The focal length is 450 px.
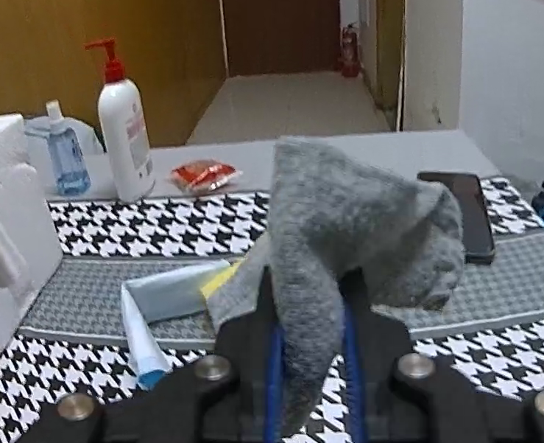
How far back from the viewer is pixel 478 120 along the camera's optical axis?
137.2 cm

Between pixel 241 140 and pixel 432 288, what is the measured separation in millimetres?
2633

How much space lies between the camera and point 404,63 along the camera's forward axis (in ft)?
6.812

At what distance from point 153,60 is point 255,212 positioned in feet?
6.150

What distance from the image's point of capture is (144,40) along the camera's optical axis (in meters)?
1.975

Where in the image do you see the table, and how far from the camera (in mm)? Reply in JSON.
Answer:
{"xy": [495, 370], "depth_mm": 285}

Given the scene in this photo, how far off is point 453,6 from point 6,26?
163.3 cm

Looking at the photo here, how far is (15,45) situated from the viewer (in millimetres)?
1432

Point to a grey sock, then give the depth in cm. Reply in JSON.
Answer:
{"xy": [348, 230], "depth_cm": 9.5}

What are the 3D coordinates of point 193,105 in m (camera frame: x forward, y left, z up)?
(2.848, 0.521, 0.741)

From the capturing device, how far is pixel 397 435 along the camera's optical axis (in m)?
0.069

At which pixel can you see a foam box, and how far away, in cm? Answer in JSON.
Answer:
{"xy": [17, 193], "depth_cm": 36.9}

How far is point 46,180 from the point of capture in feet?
2.071

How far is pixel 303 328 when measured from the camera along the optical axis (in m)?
0.094

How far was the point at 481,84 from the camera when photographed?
130.5 cm

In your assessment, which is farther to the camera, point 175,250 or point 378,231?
point 175,250

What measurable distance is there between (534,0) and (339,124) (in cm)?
169.5

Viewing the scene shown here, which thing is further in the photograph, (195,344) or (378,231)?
(195,344)

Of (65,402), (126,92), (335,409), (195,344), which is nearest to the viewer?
(65,402)

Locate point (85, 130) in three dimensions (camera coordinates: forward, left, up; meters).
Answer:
(1.532, 0.687, 0.312)
